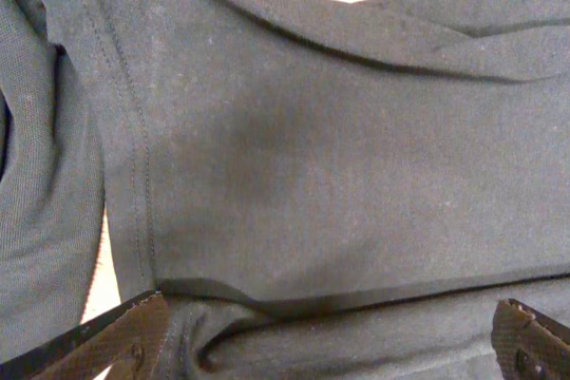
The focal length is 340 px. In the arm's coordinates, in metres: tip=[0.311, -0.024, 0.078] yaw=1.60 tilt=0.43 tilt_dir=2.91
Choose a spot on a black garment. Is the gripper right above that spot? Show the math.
Black garment: pixel (375, 152)
Where the gripper would land: (311, 246)
Gap right in the picture ≈ 0.033 m
Gap up in the picture ≈ 0.050 m
Picture right, in the arm's axes = (cos(yaw), sin(yaw)) = (cos(1.60), sin(1.60)) = (-0.029, 1.000)
Picture up, in the arm's axes = (-sin(yaw), cos(yaw)) = (-1.000, -0.029)
Move = gap right · picture right + gap up · picture up = 0.033 · (-0.029, 1.000) + 0.050 · (-1.000, -0.029) = (-0.051, 0.032) m
Goal = tip + move = (0.311, -0.024) + (-0.051, 0.032) = (0.260, 0.008) m
Distance to move = √((-0.051)² + 0.032²) = 0.060 m
Lined up (within 0.02 m)? 0.060 ≥ 0.02, so no
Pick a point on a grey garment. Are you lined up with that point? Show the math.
Grey garment: pixel (49, 189)
Where the gripper would land: (311, 246)
Gap right in the picture ≈ -0.123 m
Gap up in the picture ≈ 0.031 m
Picture right, in the arm's axes = (cos(yaw), sin(yaw)) = (cos(1.60), sin(1.60)) = (-0.029, 1.000)
Picture up, in the arm's axes = (-sin(yaw), cos(yaw)) = (-1.000, -0.029)
Move = gap right · picture right + gap up · picture up = -0.123 · (-0.029, 1.000) + 0.031 · (-1.000, -0.029) = (-0.027, -0.124) m
Goal = tip + move = (0.311, -0.024) + (-0.027, -0.124) = (0.284, -0.148) m
Distance to move = √((-0.027)² + (-0.124)²) = 0.127 m
Lined up (within 0.02 m)? 0.127 ≥ 0.02, so no
